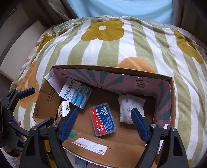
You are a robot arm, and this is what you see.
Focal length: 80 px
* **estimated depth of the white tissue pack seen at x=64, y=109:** 18.5cm
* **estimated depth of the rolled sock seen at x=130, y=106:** 16.1cm
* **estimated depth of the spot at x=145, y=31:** 30.7cm
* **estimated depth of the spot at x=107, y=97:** 22.3cm
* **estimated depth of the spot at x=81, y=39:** 36.9cm
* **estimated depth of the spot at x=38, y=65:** 31.3cm
